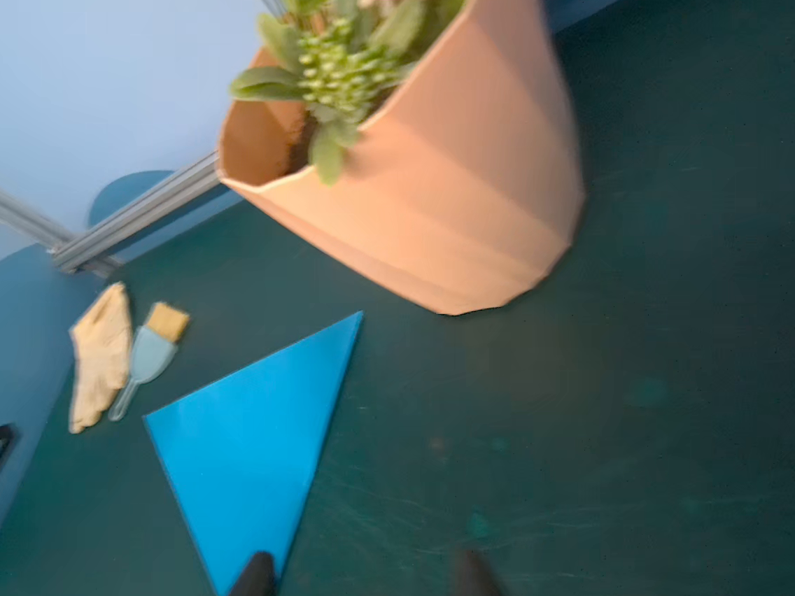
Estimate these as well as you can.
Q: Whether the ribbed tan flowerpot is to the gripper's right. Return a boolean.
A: true
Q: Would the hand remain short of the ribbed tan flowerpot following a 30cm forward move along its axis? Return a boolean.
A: false
